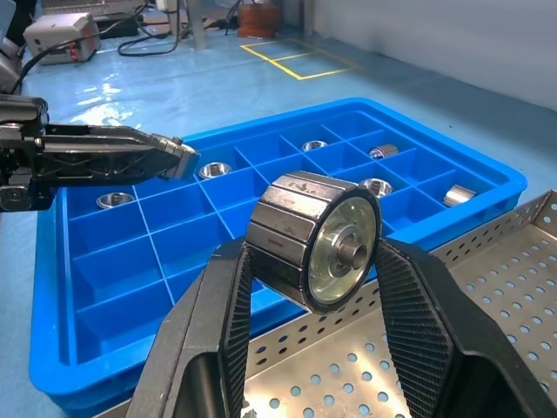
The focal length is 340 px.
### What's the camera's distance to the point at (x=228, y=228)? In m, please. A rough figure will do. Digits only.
0.28

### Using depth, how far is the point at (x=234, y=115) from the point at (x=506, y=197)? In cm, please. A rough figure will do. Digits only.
39

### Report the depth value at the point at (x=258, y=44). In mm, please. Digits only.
897

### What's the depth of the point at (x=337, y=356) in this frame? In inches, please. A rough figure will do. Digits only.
9

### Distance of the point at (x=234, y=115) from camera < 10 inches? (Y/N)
N

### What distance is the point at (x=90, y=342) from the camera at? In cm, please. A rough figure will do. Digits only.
21

